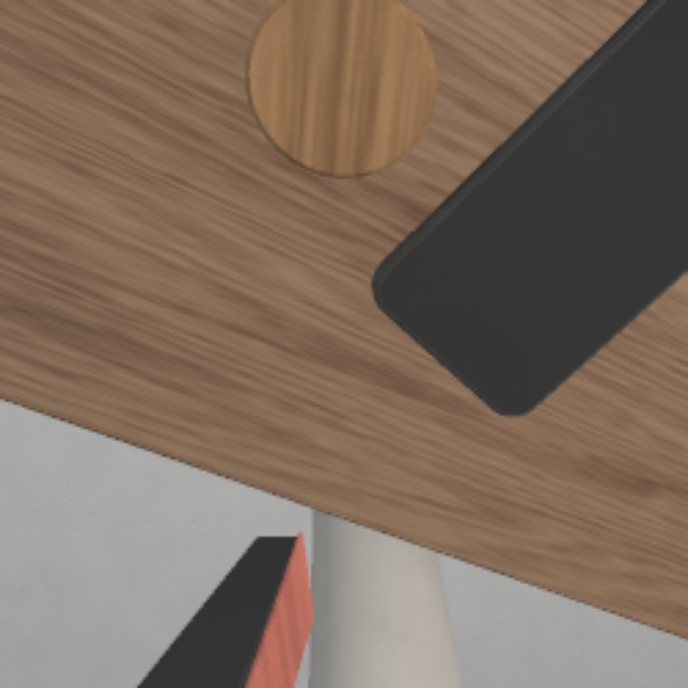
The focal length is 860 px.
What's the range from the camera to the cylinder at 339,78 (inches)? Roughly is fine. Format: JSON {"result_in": 8}
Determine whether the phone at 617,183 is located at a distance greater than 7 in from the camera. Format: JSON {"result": true}
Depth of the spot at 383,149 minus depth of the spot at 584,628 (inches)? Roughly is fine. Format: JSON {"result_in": -46}
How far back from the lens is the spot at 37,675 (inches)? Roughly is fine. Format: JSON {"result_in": 55}
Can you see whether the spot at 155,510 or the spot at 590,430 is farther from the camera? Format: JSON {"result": "spot at 155,510"}
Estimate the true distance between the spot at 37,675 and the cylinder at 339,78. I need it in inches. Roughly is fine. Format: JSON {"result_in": 55}
